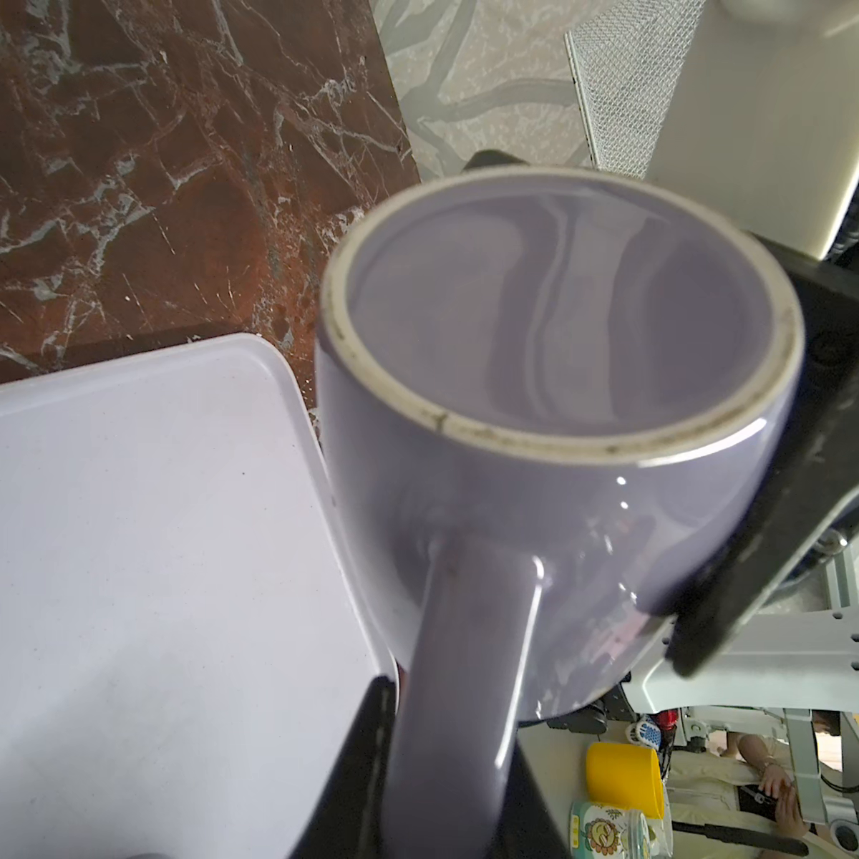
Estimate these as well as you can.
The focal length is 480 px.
range to the handle at [457, 708]: 6.2 centimeters
left/right shift for the handle at [457, 708]: right by 0.4 centimeters
